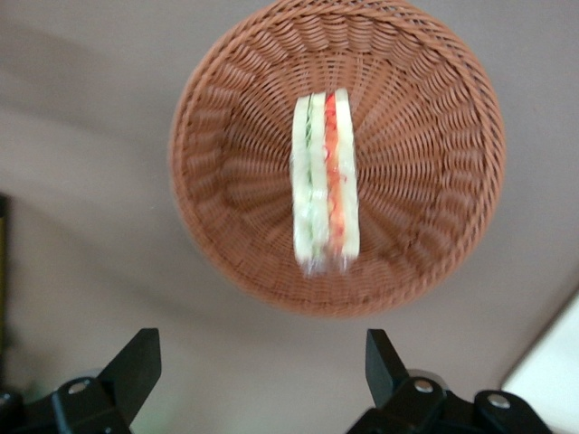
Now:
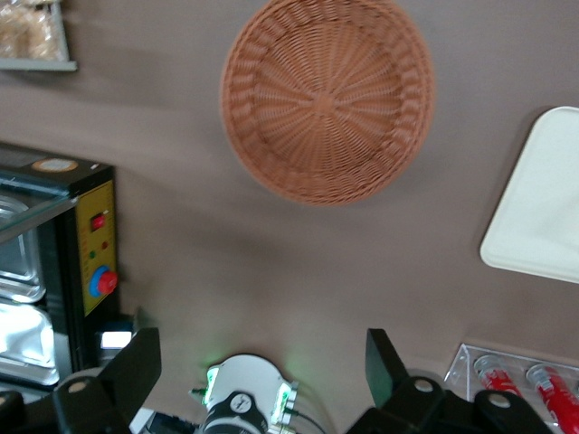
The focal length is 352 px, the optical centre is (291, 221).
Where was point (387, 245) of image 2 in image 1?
hidden
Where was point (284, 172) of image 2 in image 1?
[255, 254]
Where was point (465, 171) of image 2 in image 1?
[506, 292]
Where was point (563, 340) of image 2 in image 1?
out of view
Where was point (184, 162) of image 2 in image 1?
[112, 210]
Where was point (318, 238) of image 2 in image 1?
[289, 339]
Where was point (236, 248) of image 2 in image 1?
[175, 332]
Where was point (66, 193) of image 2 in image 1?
out of view
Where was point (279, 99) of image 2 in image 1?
[263, 150]
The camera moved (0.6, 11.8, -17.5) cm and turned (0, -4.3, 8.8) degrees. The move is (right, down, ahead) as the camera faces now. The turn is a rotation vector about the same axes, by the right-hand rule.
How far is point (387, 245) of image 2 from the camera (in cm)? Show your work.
Match in image 1: hidden, so can't triangulate
Depth ≈ 61.3 cm
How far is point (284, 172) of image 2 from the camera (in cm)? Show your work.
Match in image 1: (255, 254)
Lens distortion: small
Corrected for the turn = (255, 254) rotated by (0, 4.3, -8.8) degrees = (287, 257)
Disparity in y = 257 - 172 = 85 px
Pixels from centre = 257 - 221 = 36 px
Depth = (focal length * move down - pixels from centre * move ahead) / disparity = (352 * 11.8 - 36 * (-17.5)) / 85 = (4153.6 - (-630)) / 85 = 4783.6 / 85 = 56.3 cm
